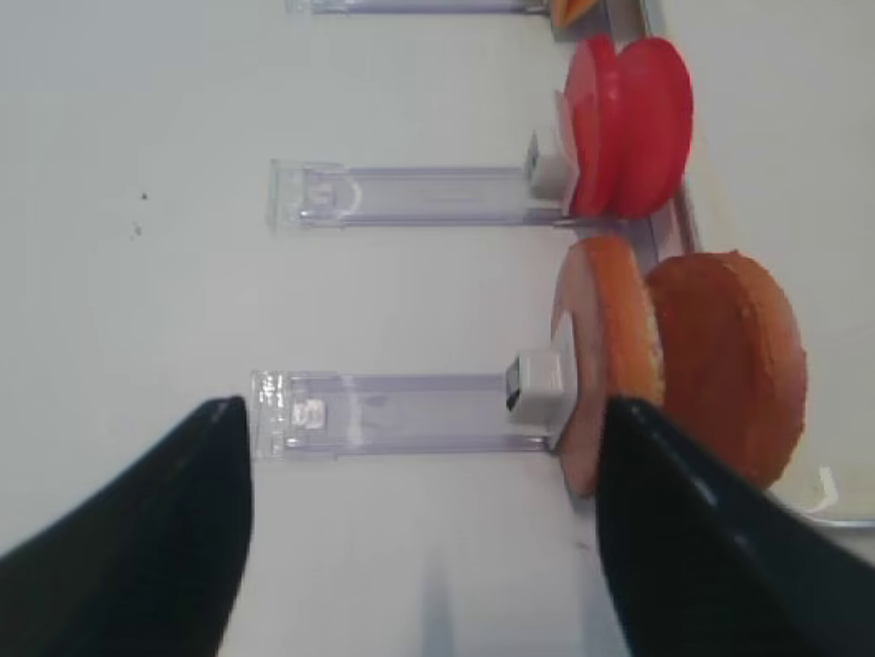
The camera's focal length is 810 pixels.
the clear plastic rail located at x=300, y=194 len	12.9 cm
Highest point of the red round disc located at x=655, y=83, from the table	7.9 cm
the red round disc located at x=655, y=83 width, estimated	2.7 cm
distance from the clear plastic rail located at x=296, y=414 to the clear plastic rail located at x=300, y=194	11.3 cm
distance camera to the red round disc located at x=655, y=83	34.4 cm
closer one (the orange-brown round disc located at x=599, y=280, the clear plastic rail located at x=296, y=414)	The orange-brown round disc
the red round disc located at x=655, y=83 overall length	7.8 cm
